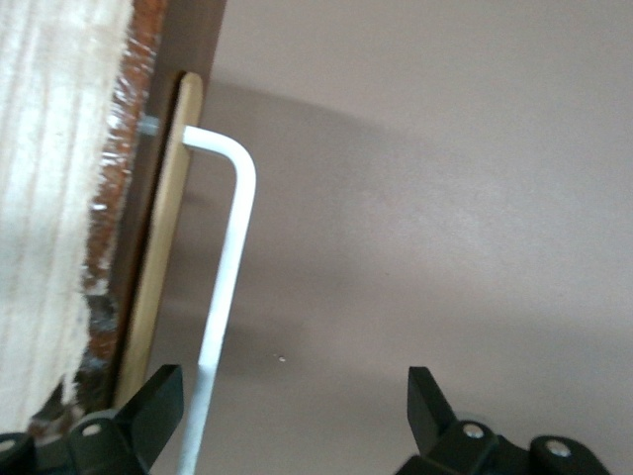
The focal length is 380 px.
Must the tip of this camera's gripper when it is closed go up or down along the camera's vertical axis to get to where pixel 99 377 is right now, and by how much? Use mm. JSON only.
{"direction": "up", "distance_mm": 18}

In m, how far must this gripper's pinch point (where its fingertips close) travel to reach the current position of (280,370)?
0.143

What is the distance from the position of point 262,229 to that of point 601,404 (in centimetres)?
31.9

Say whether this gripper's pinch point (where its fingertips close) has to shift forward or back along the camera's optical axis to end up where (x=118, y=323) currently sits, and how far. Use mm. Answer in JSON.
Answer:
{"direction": "back", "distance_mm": 39}

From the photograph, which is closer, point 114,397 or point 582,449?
point 582,449

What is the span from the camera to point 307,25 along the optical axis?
29.4cm

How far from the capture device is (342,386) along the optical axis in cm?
30.4

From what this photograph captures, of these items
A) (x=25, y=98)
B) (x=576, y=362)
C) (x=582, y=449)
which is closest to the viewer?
(x=582, y=449)

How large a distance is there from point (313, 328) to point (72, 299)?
174mm

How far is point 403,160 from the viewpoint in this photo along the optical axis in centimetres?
30.3

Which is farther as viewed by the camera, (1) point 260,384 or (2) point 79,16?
(1) point 260,384

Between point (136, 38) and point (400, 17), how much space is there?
253mm

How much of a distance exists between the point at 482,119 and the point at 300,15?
165mm

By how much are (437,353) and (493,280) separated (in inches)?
2.94

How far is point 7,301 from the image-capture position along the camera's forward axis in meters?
0.167

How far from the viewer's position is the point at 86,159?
171 millimetres

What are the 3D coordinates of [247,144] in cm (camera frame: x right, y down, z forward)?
(-5.5, -7.4, 29.4)

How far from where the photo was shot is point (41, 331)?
6.45 inches

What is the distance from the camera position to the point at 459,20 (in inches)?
11.94

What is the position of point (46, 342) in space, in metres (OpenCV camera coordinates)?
(-0.117, 0.043, 0.163)

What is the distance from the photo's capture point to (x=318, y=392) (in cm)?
30.3

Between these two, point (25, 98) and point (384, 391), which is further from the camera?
point (384, 391)

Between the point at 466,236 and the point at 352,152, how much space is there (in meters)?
0.113

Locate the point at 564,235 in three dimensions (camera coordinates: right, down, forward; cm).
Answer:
(20.2, -0.6, 31.4)

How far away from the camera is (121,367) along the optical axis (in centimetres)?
13.5

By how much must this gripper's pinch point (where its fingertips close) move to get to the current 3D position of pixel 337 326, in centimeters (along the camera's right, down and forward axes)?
(2.5, 0.4, 13.8)

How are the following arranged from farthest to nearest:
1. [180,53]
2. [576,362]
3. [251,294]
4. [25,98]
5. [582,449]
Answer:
1. [576,362]
2. [251,294]
3. [25,98]
4. [180,53]
5. [582,449]
